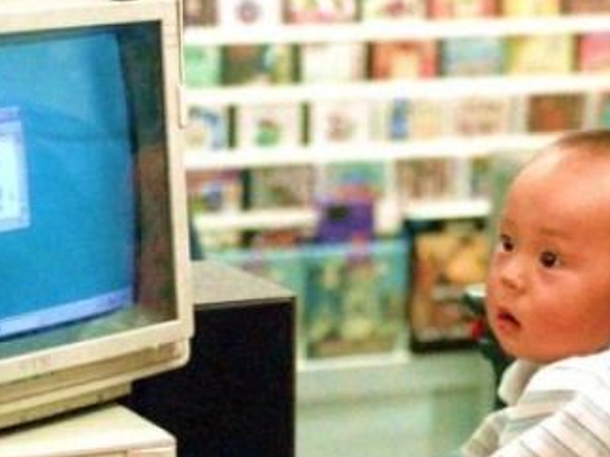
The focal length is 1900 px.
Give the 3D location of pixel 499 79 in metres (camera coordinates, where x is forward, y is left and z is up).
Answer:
(4.53, -0.47, 0.36)

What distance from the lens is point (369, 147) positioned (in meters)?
4.40

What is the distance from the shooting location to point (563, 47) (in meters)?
4.61

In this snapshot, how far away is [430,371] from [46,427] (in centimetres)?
302

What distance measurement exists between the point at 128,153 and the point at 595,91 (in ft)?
10.5

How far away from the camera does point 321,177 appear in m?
4.39

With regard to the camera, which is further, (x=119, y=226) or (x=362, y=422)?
(x=362, y=422)

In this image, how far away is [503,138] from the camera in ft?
15.0

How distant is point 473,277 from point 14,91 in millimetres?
3012

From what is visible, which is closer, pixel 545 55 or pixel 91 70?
pixel 91 70

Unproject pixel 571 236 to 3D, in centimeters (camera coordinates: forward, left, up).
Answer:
(159, -22, -1)

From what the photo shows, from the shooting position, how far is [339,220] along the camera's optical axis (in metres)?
4.41

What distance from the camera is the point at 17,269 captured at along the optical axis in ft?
4.92

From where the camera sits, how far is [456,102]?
4.49 metres

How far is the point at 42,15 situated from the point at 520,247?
45 cm

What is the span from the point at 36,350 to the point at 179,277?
0.15 m

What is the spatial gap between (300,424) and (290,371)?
2.51 metres

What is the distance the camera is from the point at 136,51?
1558 mm

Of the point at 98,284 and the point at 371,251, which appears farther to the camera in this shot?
the point at 371,251

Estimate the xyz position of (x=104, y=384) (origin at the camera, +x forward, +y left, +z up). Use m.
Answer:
(1.55, 0.16, -0.13)

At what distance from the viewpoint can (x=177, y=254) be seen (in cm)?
157
